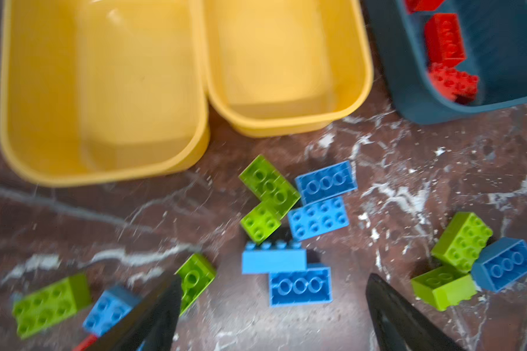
Sliding the green brick near (56, 302) toward the red lego near (442, 33)? Push it left or right, as the camera sees it? -> Right.
If the green brick near (56, 302) and the red lego near (442, 33) were lined up directly in front of the lens without changing how far each is from it, which would stay fully visible, the red lego near (442, 33) or the green brick near (56, 302)? -> The green brick.
If the blue brick near (296, 288) and the green brick near (56, 302) swapped places, which way would the green brick near (56, 302) have to move across the image, right or left? -> Right.
The red lego near (442, 33) would end up on which side, right or left, if the picture were turned through 180°? -> Left.
If the red lego near (442, 33) and the green brick near (56, 302) were slid sideways until both sat on one line of sight from the camera, which would block the view of the other, the red lego near (442, 33) or the green brick near (56, 302)? -> The green brick.
